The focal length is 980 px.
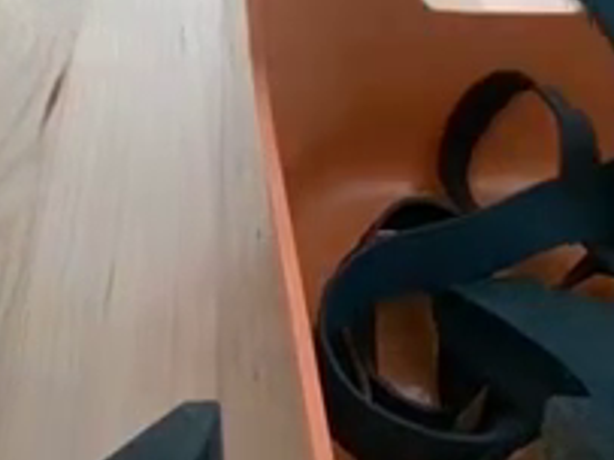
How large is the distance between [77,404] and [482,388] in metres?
0.091

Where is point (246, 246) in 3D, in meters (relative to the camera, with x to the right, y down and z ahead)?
(-0.016, 0.005, 0.262)

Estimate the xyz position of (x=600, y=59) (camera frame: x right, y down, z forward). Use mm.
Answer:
(79, -46, 271)

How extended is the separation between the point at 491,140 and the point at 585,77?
30mm

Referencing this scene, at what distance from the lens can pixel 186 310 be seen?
0.244m

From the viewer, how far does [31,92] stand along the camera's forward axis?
29.8cm

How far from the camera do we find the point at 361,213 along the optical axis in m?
0.273

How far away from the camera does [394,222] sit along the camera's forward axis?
251 mm

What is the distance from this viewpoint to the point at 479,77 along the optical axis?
0.270 m

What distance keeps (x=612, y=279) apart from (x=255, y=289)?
0.087 metres

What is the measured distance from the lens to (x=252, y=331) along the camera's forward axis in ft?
0.793

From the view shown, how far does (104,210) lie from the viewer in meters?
0.266

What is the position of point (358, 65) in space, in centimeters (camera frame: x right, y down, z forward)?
(1.3, -4.2, 25.9)

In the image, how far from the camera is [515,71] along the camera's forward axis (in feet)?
0.883

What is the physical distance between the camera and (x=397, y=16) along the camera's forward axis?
25.4 centimetres
